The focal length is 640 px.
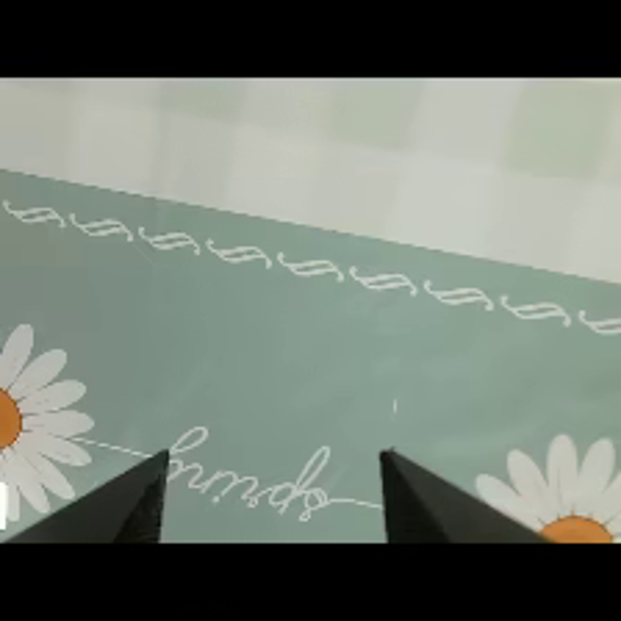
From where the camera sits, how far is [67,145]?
0.311m

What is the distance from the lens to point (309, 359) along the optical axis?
0.320m

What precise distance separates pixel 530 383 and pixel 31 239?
0.259 m

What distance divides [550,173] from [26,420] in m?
0.293

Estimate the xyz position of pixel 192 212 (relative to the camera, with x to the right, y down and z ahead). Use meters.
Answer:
(-0.037, -0.066, 0.310)

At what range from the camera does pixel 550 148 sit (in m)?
0.278

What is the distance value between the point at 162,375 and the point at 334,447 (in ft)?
0.319

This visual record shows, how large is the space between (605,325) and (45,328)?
0.910ft

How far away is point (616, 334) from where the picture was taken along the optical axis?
0.294 meters

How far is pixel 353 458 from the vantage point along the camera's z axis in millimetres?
329

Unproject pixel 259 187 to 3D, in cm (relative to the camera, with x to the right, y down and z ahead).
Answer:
(-0.5, -7.6, 30.2)

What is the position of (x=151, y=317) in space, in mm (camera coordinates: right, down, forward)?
(-61, -15, 328)

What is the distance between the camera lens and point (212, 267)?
1.036 ft

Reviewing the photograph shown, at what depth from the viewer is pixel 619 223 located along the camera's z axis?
0.282 m

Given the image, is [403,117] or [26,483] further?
[26,483]

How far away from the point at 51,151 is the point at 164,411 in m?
0.143

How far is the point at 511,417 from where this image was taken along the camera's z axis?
0.310m

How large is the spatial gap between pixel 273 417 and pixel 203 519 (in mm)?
73

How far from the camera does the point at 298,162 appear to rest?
0.973 ft
